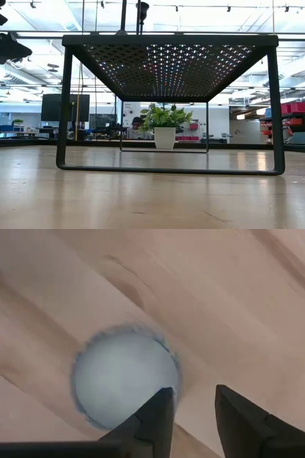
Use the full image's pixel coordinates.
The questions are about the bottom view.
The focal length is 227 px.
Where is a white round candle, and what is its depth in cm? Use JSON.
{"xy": [124, 375], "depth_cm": 14.9}
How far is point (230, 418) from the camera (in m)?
0.083
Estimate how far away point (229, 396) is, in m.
0.091
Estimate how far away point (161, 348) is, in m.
0.151
